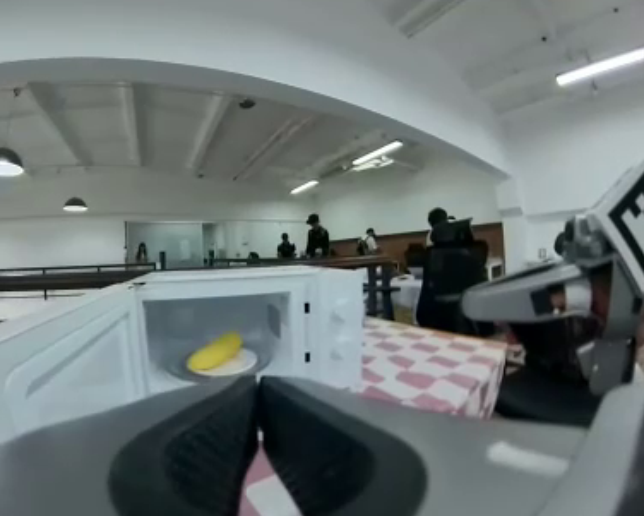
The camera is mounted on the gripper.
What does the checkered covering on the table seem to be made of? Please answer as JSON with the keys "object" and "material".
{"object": "checkered table covering", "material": "fabric or a similar flexible sheet"}
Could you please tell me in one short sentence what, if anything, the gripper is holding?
The gripper doesn't appear to be holding anything.
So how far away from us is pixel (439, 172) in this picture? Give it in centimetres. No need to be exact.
The depth is 483 centimeters.
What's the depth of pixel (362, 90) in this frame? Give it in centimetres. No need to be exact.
Estimated at 191 centimeters.
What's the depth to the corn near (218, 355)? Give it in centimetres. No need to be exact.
49 centimeters.
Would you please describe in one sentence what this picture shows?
A robot gripper faces an open white appliance with a yellow object inside, on a table with a checkered cloth, in a large white room with several people in the background.
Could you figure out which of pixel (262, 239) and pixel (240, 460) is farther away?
Pixel (262, 239) sits farther back.
